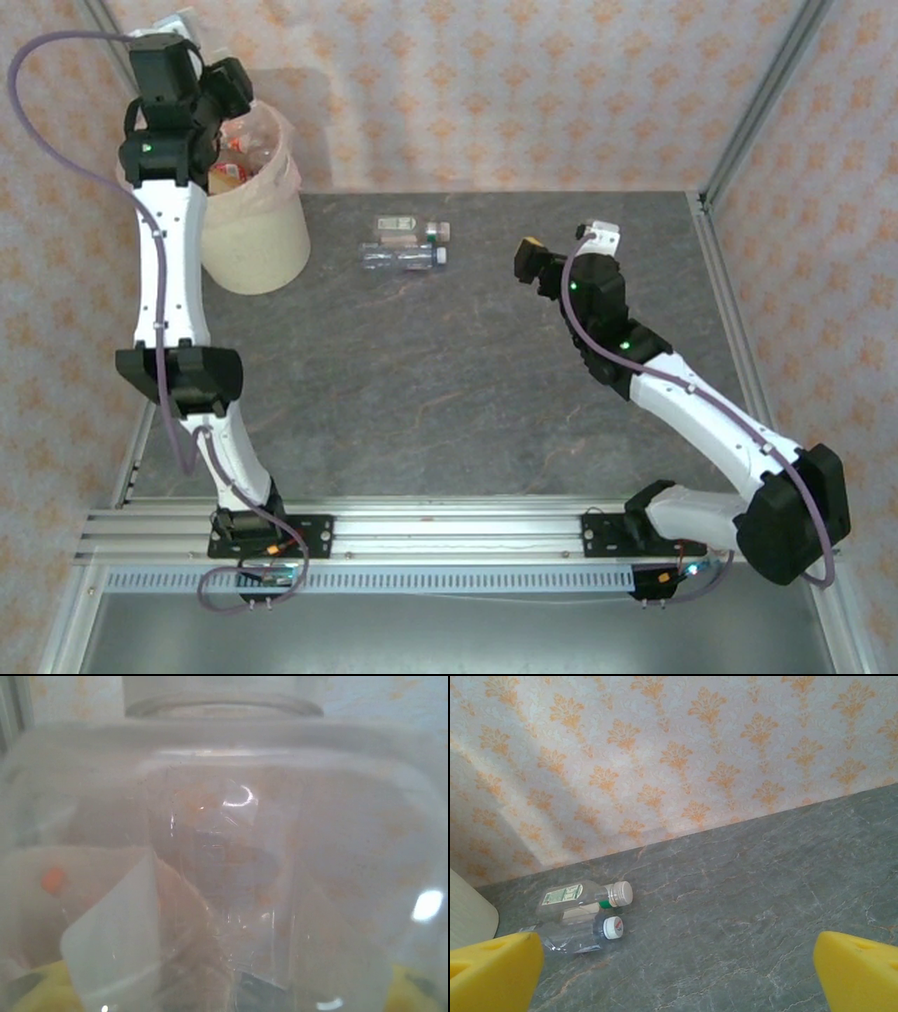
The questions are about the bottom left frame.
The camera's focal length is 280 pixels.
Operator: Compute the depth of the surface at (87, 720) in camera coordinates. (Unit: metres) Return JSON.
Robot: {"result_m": 0.303}
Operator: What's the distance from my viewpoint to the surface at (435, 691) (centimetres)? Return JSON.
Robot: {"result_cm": 23.7}
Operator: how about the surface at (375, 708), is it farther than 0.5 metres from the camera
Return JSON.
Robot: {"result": false}
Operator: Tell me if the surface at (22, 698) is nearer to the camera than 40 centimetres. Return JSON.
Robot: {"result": true}
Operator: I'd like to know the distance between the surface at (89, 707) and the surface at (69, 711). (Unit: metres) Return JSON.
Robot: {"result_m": 0.025}
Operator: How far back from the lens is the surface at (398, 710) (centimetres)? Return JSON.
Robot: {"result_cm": 24.6}
